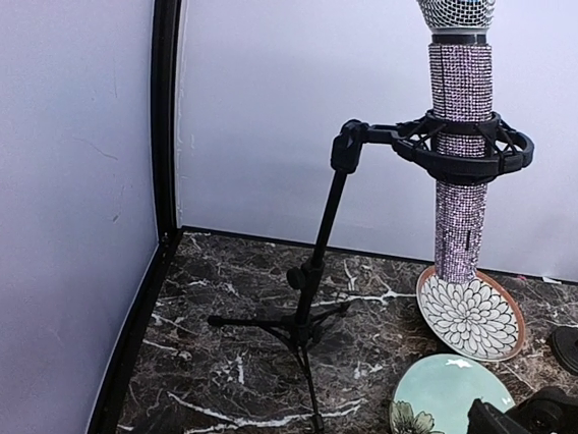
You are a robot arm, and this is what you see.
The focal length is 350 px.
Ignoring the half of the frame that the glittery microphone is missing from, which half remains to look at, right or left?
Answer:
right
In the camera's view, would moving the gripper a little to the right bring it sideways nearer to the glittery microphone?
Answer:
yes
